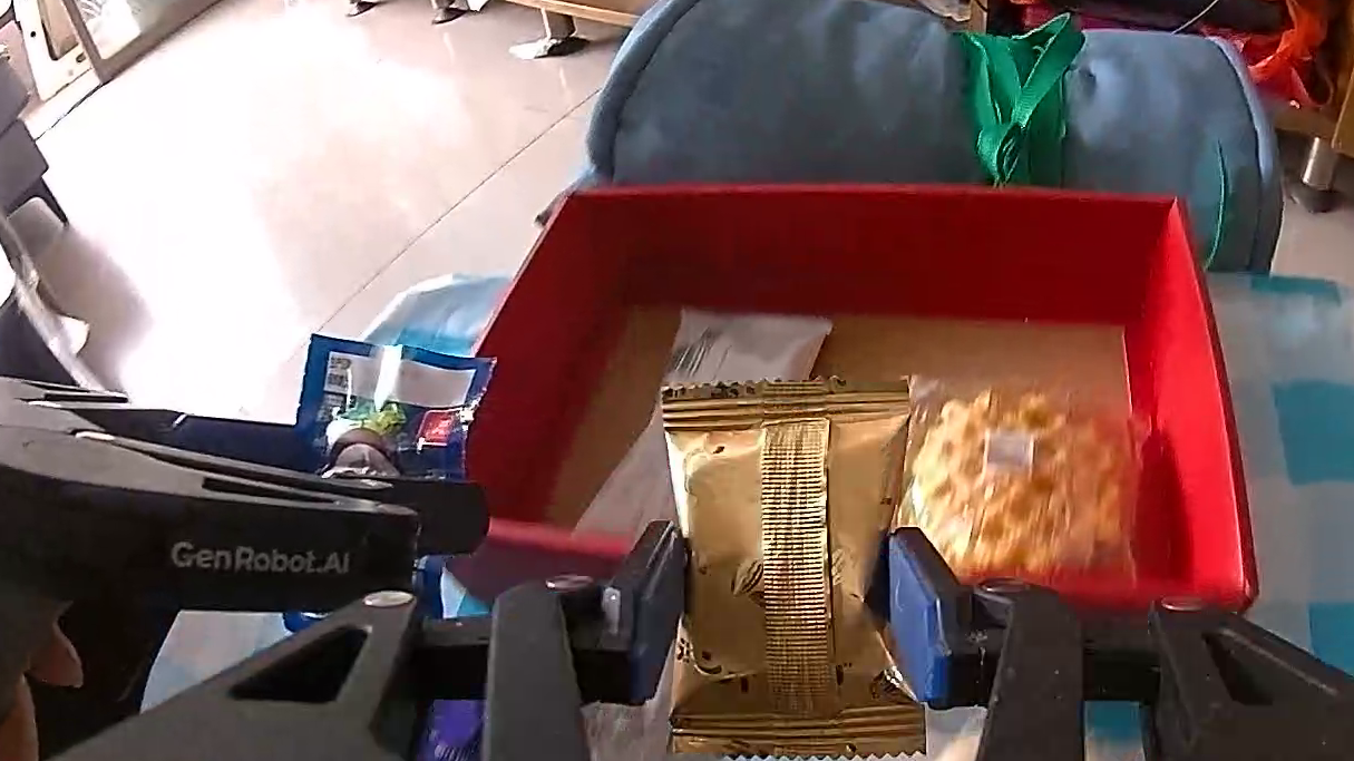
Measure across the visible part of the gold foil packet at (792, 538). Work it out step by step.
Physical size ≈ 6.7 cm
Edge pixels: (788, 382), (798, 753)
Size in the image = √((798 − 788)² + (753 − 382)²) = 371 px
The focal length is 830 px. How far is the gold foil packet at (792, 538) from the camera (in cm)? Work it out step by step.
Depth = focal length × physical size ÷ size in the image = 830 × 6.7 ÷ 371 = 15.0 cm
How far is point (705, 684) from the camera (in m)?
0.136
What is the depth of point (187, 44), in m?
1.908
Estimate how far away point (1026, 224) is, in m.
0.347
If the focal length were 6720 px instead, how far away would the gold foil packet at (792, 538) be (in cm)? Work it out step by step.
Depth = focal length × physical size ÷ size in the image = 6720 × 6.7 ÷ 371 = 121.4 cm
